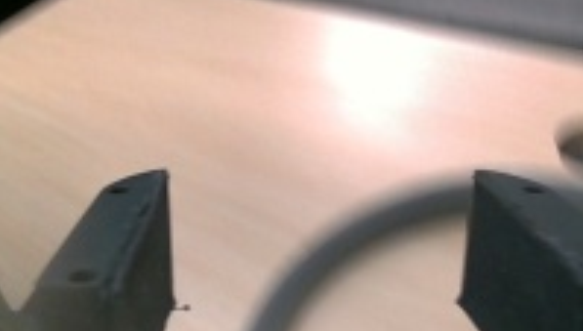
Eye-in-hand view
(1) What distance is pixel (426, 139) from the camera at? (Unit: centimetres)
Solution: 41.5
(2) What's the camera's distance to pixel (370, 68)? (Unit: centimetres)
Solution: 48.5
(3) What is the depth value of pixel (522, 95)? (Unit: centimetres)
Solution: 43.5
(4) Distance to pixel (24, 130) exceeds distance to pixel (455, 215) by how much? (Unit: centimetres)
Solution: 13.2
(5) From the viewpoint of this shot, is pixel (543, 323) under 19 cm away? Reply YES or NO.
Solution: YES
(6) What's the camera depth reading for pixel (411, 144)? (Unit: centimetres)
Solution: 41.4
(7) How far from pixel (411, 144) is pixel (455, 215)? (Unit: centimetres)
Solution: 6.8
